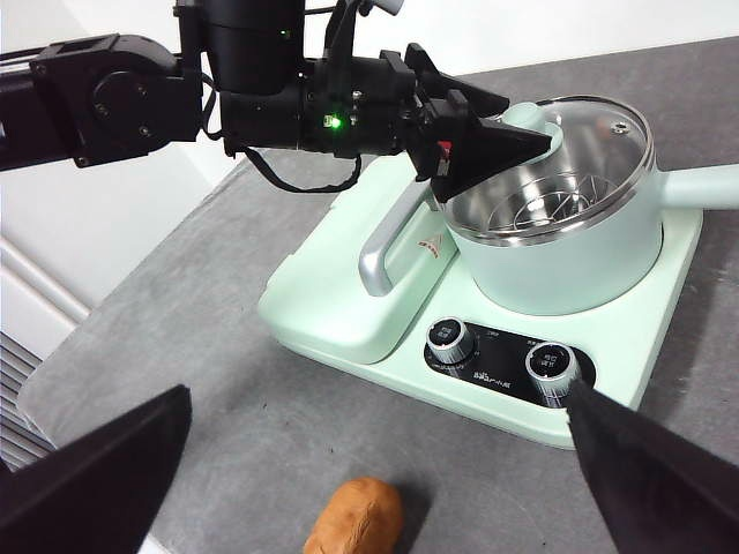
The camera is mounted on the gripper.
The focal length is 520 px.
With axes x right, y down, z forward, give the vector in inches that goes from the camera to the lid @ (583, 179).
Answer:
(6.5, -3.1, 16.7)
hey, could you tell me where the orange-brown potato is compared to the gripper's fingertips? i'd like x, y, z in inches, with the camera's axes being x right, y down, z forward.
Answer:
(-0.5, 5.6, 9.5)
